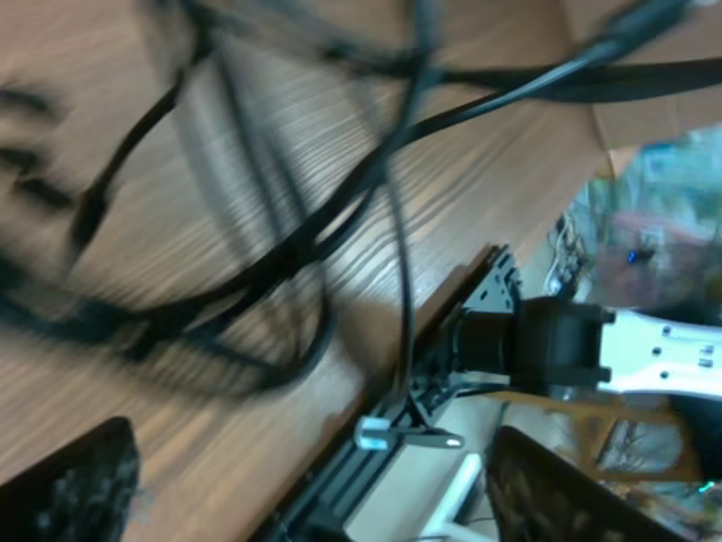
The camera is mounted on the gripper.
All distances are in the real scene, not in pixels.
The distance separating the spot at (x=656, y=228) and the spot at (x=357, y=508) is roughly 226.0 cm.
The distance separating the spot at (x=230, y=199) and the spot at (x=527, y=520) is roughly 32.6 cm.
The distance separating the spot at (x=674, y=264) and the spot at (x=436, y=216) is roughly 213.0 cm.
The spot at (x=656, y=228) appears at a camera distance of 223.5 cm.
